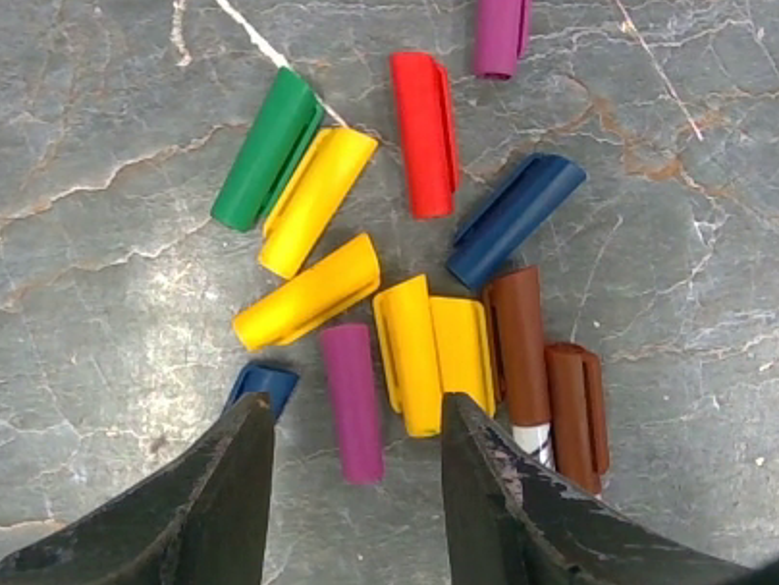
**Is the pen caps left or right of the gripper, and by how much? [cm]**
1.3 to the right

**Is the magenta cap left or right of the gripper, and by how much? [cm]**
0.1 to the left

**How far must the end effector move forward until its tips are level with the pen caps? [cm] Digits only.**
3.5

